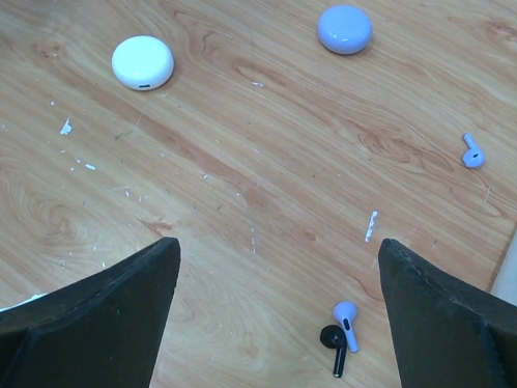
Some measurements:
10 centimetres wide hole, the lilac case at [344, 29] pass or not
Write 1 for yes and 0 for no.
1
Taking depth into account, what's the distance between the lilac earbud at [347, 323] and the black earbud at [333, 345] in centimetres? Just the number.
2
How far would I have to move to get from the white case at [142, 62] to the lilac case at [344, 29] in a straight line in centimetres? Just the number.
18
